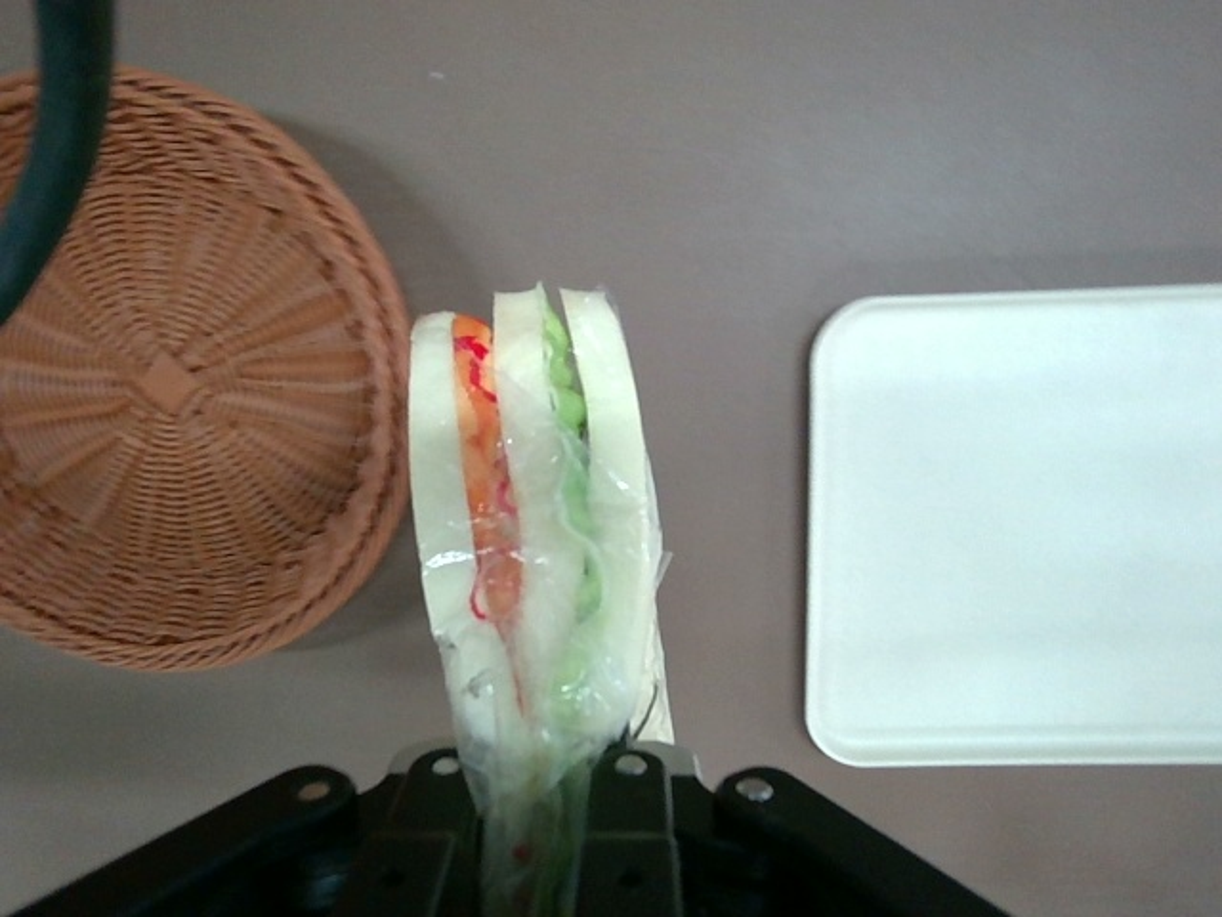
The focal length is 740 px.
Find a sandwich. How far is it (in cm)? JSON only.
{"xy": [537, 554], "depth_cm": 12.1}
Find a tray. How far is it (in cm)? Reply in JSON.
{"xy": [1022, 518], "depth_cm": 40.3}
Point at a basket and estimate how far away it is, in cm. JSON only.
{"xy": [182, 373], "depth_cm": 39.3}
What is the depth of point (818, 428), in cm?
39.4
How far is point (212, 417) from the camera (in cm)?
39.7
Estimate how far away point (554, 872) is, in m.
0.106
